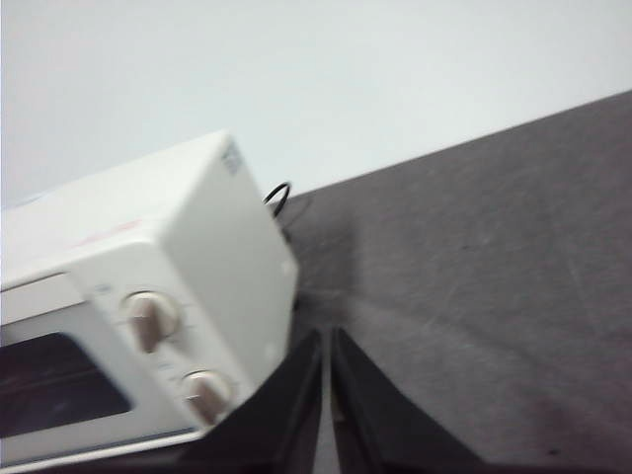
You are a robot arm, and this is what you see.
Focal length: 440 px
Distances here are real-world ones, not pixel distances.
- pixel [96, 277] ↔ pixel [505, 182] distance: 19 inches.
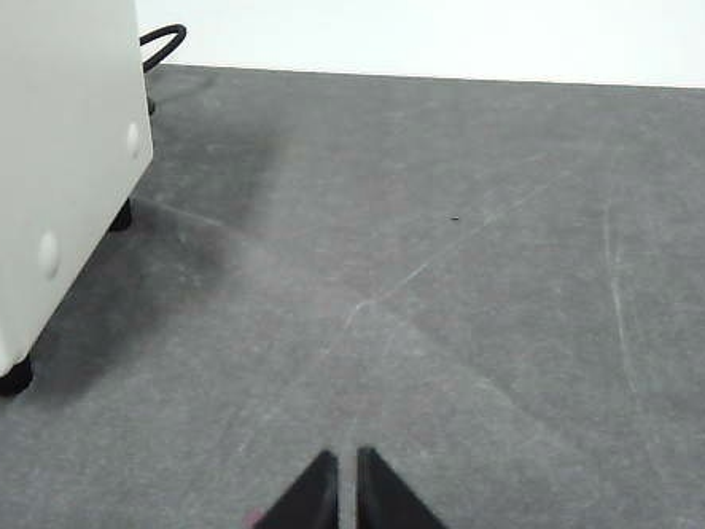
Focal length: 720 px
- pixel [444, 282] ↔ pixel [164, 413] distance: 6 inches.
